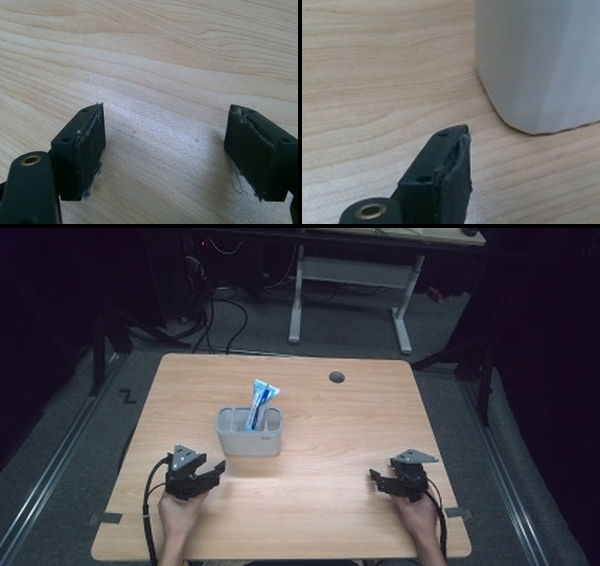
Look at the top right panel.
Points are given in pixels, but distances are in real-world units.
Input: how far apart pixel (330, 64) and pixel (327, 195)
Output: 7.9 centimeters.
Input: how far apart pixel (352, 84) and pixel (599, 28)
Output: 12.5 centimeters.
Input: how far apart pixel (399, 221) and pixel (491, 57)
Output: 10.1 centimeters.
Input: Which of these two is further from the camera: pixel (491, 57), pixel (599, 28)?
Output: Pixel (491, 57).
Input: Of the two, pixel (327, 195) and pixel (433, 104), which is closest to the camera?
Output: Pixel (327, 195).
